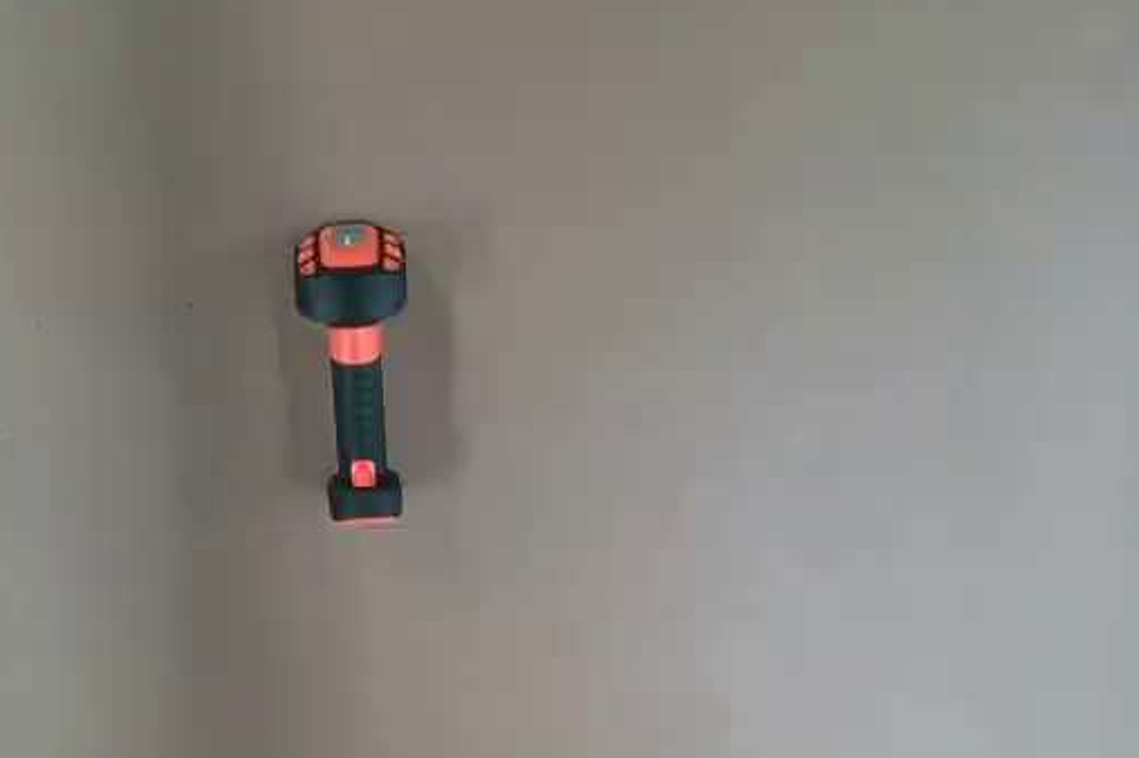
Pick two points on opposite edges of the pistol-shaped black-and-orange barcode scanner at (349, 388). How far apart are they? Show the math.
Physical span ≈ 18.8 cm
Edges: (349, 223), (349, 521)
Apparent span = 521 − 223 = 298 px
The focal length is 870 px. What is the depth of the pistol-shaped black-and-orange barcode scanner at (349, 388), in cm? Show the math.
Distance = focal length × physical span ÷ apparent span = 870 × 18.8 ÷ 298 = 54.9 cm
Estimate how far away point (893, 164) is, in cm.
60.8
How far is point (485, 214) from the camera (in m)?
0.590
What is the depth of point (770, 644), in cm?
65.9
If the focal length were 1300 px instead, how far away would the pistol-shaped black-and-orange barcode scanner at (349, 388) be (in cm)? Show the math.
Distance = focal length × physical span ÷ apparent span = 1300 × 18.8 ÷ 298 = 82.0 cm
